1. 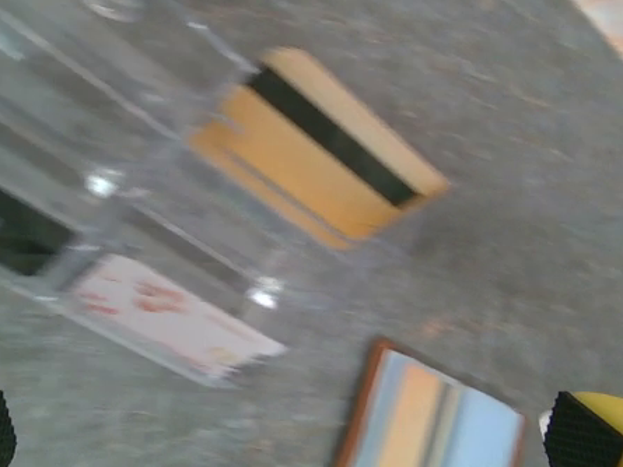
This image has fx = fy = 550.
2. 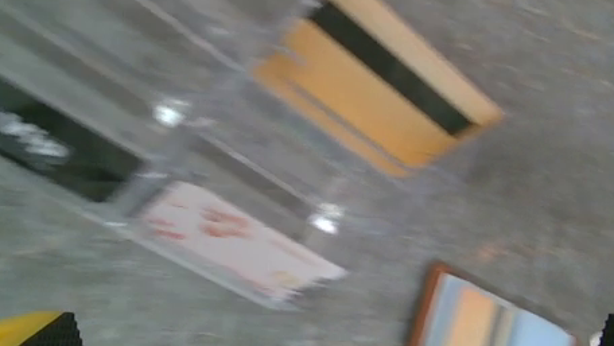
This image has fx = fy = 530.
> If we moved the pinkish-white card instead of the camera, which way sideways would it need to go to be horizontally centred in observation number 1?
right
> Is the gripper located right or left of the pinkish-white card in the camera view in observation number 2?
right
